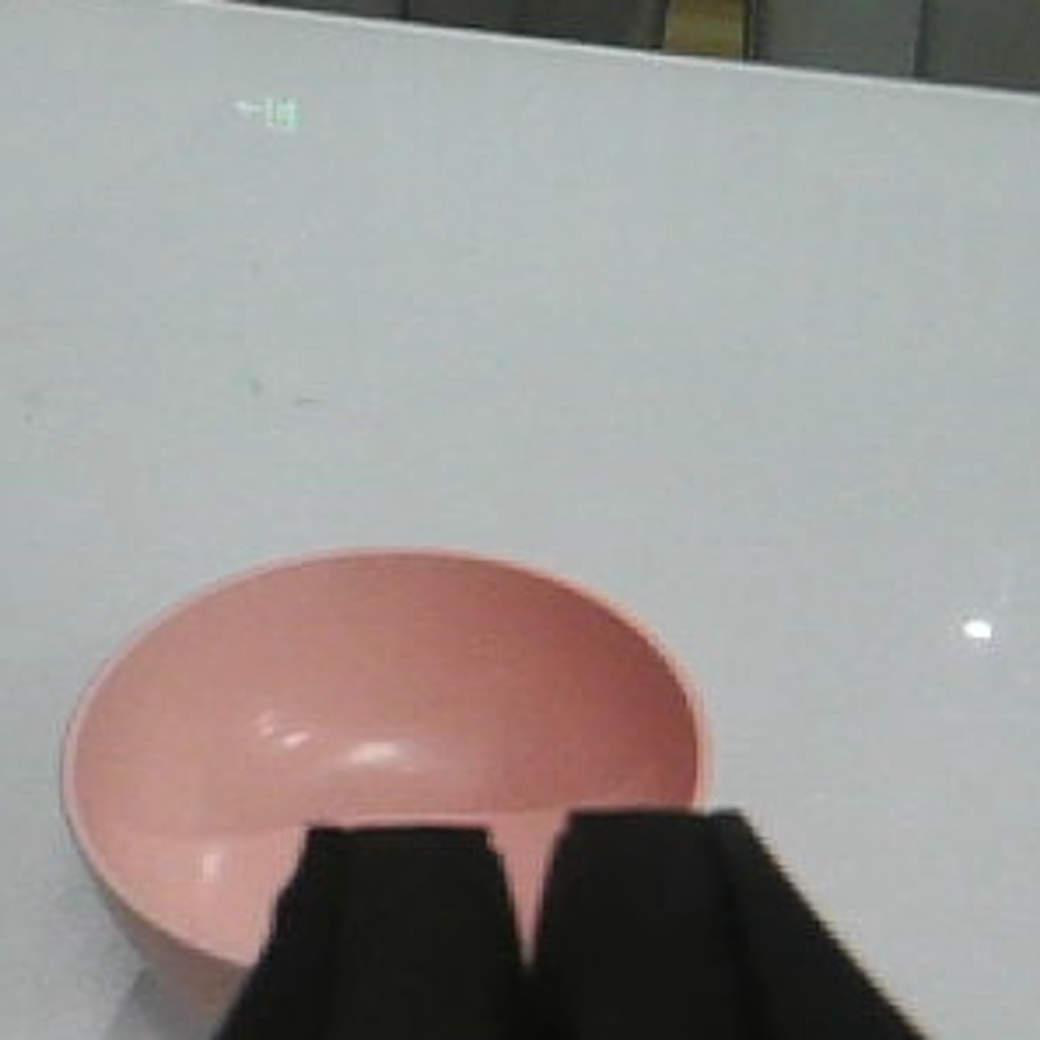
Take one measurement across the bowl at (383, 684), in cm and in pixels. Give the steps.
Actual span ≈ 13.2 cm
Edge pixels: (72, 823), (686, 680)
Span in pixels = √((686 - 72)² + (823 - 680)²) = 630 px
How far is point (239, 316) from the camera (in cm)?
63.6
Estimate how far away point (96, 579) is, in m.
0.498
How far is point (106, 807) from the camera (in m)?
0.355
